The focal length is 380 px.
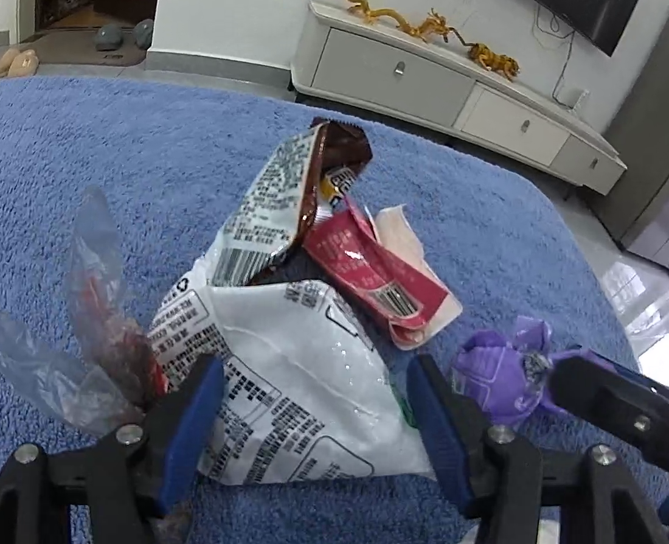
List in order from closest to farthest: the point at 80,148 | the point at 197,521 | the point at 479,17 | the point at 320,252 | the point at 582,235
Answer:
the point at 197,521 → the point at 320,252 → the point at 80,148 → the point at 479,17 → the point at 582,235

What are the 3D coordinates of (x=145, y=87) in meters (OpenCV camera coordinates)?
(-0.153, -0.150, 0.249)

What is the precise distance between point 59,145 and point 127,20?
2387mm

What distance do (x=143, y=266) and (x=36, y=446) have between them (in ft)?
0.338

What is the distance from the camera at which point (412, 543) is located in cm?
11.1

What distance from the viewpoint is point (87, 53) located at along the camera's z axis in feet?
4.129

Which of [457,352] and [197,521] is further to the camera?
[457,352]

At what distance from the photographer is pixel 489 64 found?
128.7cm

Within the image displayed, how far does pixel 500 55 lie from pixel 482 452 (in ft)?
5.959

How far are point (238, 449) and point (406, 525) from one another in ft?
0.236

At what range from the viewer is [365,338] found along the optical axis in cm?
10.9

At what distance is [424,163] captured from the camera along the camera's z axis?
29.4 cm

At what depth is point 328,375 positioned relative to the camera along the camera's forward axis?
10.2 centimetres

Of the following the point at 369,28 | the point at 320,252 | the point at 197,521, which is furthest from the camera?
the point at 369,28

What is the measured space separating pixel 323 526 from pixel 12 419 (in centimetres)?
11.9

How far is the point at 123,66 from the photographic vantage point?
1234 mm

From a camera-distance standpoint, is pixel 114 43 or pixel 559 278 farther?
pixel 114 43

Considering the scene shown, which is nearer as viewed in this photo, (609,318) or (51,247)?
(51,247)

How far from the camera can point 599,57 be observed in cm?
135.8

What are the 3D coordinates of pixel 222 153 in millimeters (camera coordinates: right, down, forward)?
(-70, -76, 221)

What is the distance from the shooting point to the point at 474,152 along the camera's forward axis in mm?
1601

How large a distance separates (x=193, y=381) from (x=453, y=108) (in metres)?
1.464

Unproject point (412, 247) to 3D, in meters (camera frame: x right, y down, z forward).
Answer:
(0.035, -0.011, 0.165)
